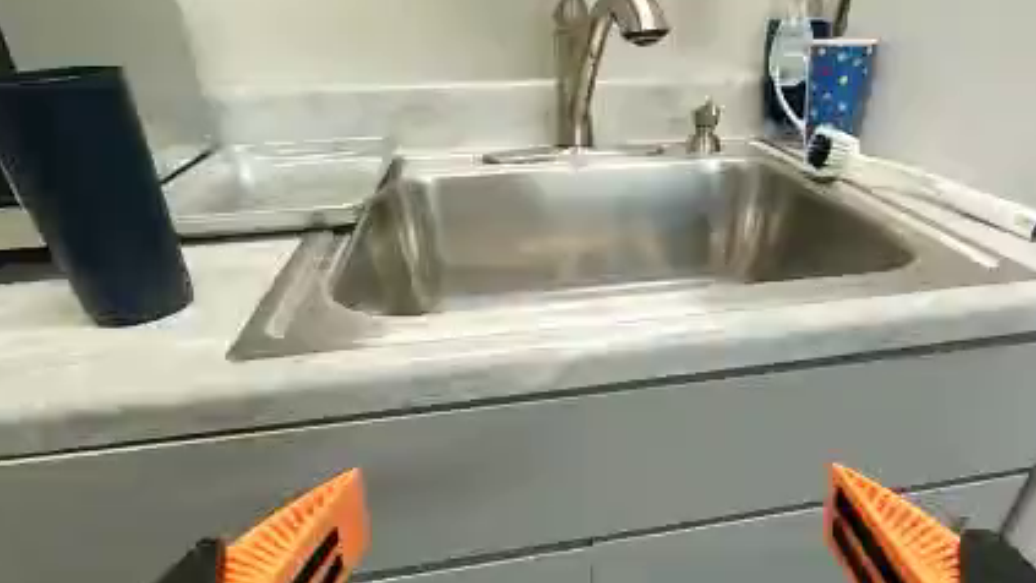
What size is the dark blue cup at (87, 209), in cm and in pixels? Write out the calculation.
True size ~ 16.9 cm
Endpoints: (42, 71), (126, 324)
Apparent size = sqrt((126 - 42)**2 + (324 - 71)**2) = 267 px
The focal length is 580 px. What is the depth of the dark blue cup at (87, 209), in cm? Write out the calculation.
Depth = focal length * true size / apparent size = 580 * 16.9 / 267 = 36.7 cm
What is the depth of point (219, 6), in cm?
75.6
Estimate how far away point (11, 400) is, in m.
0.354
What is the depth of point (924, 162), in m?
0.744
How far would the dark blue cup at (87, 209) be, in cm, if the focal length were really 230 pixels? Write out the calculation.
Depth = focal length * true size / apparent size = 230 * 16.9 / 267 = 14.6 cm
